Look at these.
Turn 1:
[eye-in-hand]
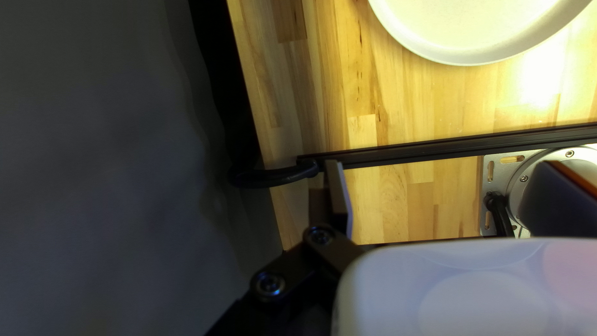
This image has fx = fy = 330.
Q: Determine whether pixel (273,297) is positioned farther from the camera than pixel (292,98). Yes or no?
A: No.
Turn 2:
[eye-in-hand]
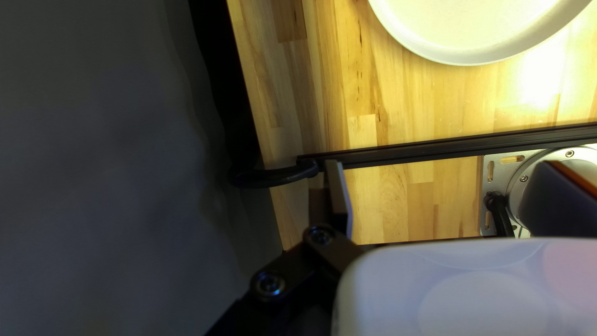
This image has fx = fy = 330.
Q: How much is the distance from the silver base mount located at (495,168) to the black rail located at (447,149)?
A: My estimate is 6.9 cm.
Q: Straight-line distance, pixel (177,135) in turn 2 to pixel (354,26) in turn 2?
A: Around 25.9 cm.
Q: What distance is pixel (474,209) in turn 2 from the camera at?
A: Estimated at 44.7 cm.
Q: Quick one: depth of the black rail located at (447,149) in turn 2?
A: 40.8 cm from the camera.
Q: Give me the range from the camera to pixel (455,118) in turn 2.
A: Somewhere near 40.0 cm.
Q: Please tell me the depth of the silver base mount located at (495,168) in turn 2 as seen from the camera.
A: It's about 41.7 cm away.
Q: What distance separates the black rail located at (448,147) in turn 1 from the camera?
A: About 40.8 cm from the camera.
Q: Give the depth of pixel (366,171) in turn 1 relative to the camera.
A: Roughly 43.8 cm from the viewpoint.
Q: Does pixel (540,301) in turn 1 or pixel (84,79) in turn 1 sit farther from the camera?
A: I think pixel (84,79) in turn 1.
